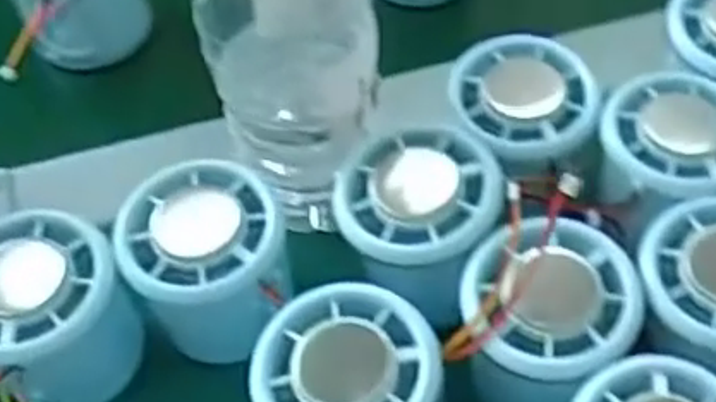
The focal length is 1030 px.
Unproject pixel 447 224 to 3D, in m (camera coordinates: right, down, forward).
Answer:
(0.030, 0.008, 0.346)

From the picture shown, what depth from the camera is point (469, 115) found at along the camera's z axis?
0.377 m

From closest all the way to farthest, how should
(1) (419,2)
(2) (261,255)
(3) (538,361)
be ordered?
(3) (538,361), (2) (261,255), (1) (419,2)

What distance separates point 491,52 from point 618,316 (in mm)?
122

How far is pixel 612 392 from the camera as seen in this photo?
0.306m

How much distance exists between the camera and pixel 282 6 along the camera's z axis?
1.283ft

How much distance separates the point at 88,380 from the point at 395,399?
12.2 centimetres

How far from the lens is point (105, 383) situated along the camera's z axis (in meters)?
0.380

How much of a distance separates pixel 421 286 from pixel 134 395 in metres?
0.114

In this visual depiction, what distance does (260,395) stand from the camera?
0.318m

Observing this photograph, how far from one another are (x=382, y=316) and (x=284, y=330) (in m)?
0.031

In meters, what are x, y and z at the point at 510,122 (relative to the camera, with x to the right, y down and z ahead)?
(0.056, -0.029, 0.373)

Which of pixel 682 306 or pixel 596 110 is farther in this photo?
pixel 596 110

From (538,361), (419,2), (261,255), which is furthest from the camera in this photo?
(419,2)

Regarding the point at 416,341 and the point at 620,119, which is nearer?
the point at 416,341

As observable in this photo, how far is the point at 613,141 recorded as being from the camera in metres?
0.361

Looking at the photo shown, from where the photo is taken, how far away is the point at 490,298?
32.7cm

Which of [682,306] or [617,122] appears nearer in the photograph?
[682,306]

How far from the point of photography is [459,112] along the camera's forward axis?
0.377 meters

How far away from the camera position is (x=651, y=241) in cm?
33.8

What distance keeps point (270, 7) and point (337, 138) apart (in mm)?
62

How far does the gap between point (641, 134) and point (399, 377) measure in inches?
4.97

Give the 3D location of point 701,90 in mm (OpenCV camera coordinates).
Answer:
(128, -41, 375)
